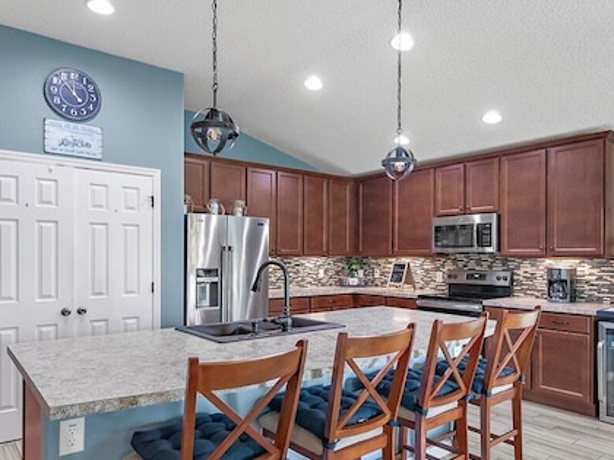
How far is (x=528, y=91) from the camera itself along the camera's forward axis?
4.00 m

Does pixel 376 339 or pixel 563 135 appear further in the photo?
pixel 563 135

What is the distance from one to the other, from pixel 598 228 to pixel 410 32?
2.44 metres

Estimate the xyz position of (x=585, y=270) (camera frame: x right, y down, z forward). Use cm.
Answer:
(271, 41, 457)

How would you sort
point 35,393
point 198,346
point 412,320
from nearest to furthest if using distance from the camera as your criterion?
point 35,393, point 198,346, point 412,320

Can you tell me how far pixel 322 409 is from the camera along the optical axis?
195 centimetres

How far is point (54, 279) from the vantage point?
135 inches

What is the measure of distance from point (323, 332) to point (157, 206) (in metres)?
2.10

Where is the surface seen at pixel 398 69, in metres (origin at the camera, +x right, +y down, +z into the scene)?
(0.74, -1.30, 3.90)

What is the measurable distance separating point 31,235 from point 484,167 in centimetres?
431

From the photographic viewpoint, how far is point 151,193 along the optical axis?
3907mm

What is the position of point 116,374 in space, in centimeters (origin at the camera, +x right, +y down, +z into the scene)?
(-71, 54, 167)

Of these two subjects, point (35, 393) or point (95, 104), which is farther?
point (95, 104)

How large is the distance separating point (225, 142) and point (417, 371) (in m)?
1.70

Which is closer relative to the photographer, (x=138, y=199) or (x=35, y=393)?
(x=35, y=393)

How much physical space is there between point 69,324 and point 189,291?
102cm

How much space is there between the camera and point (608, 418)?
12.6 ft

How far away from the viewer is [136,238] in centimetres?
383

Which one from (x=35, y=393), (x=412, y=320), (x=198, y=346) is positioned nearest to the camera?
(x=35, y=393)

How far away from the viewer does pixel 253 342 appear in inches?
86.7

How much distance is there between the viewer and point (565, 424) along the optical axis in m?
3.79

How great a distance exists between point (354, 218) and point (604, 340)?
329cm

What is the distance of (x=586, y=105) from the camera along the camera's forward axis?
4040 millimetres
